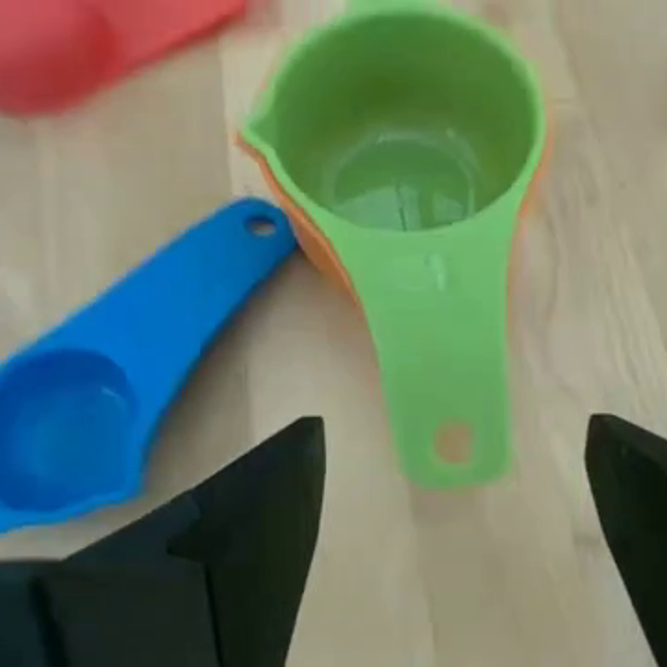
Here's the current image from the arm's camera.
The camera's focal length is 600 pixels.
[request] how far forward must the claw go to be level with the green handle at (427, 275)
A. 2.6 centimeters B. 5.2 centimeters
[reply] B
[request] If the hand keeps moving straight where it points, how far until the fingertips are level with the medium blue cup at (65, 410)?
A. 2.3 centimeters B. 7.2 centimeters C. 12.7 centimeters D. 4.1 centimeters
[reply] B
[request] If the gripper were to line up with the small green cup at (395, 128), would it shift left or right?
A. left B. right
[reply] A
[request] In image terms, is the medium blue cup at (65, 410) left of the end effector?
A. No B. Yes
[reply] B
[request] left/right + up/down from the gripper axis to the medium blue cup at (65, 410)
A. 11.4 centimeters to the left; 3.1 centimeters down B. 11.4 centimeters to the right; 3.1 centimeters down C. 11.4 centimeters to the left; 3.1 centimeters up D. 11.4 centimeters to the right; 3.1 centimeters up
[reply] A
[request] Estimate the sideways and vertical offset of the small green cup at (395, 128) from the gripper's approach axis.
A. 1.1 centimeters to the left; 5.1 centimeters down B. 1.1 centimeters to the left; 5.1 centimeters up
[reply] B
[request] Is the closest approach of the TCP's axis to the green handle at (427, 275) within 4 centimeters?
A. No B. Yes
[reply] B
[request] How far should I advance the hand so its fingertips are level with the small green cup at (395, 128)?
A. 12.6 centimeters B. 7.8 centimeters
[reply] A
